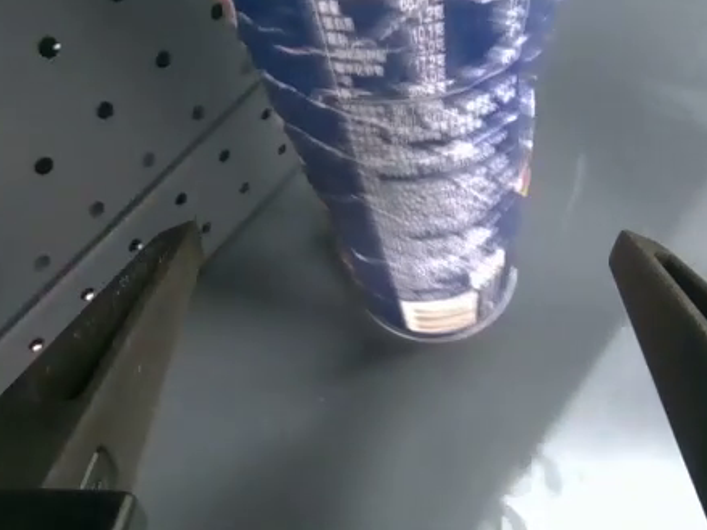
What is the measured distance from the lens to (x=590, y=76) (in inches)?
10.14

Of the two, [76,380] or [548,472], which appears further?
[548,472]

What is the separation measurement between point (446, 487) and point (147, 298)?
0.446ft

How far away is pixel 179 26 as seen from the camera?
166 mm

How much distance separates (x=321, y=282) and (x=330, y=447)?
0.07 m

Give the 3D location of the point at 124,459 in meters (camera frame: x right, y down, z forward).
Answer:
(-0.038, 0.032, 0.088)

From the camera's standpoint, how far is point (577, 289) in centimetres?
21.0

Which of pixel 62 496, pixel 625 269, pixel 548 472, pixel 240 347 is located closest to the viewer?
pixel 62 496

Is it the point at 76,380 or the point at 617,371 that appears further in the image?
the point at 617,371

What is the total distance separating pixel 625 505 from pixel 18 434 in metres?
0.18

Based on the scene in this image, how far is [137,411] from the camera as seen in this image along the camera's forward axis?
0.303 ft

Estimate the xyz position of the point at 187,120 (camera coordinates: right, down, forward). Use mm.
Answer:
(-58, -51, 187)

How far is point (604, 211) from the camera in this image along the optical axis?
0.730 ft

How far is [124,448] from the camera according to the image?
8.7cm

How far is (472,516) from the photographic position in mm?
182

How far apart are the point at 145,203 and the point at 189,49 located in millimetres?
57

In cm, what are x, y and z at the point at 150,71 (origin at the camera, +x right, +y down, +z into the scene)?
(-6.3, -6.0, 16.7)

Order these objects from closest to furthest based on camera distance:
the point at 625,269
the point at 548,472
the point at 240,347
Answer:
the point at 625,269, the point at 548,472, the point at 240,347

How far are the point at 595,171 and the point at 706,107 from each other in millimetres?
65

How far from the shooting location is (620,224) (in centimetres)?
21.9

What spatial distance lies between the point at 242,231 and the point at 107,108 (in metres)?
0.09

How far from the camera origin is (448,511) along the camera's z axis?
7.23 inches

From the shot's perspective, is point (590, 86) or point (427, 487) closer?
point (427, 487)
